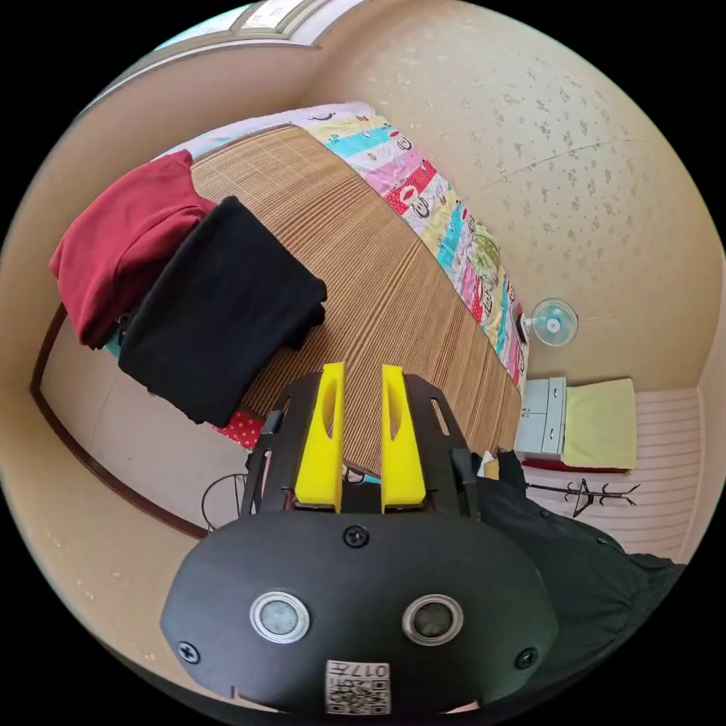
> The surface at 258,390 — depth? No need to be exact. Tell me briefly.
In this image, the depth of the surface at 258,390 is roughly 0.45 m.
